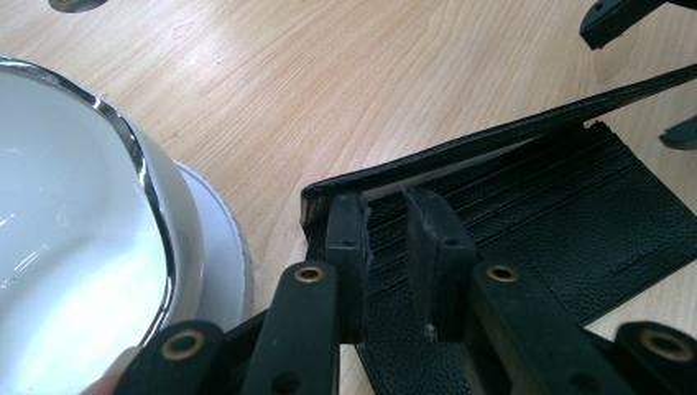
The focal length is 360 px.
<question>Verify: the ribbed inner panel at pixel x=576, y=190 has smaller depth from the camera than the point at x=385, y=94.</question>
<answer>yes</answer>
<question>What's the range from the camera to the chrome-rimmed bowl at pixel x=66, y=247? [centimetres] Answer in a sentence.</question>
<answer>The camera is 16.7 centimetres from the chrome-rimmed bowl at pixel x=66, y=247.</answer>
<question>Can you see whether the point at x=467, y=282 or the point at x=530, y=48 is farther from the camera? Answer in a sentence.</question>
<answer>My answer is the point at x=530, y=48.</answer>
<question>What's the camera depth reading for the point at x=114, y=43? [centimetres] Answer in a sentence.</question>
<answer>I'd say 25.7 centimetres.</answer>
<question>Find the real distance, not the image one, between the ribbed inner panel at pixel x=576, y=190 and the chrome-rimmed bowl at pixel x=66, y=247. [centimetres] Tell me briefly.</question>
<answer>26.5 centimetres or so.</answer>
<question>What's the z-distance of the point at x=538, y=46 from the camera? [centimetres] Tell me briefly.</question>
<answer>26.1 centimetres or so.</answer>
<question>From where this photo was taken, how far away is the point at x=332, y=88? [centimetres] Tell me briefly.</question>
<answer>Close to 23.9 centimetres.</answer>
